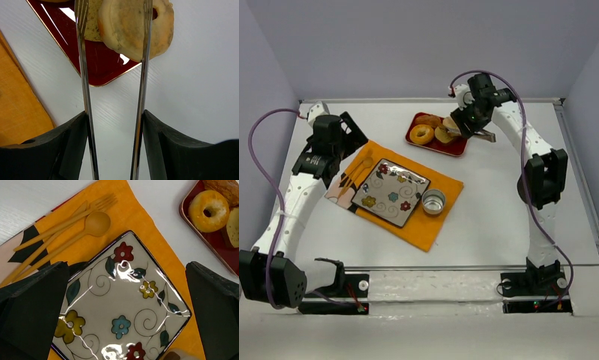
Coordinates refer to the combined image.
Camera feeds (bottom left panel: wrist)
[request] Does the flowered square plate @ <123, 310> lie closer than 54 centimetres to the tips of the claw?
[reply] yes
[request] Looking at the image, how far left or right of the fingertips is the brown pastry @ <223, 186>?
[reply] right by 19.3 centimetres
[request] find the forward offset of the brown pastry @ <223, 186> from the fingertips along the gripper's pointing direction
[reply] around 29.5 centimetres
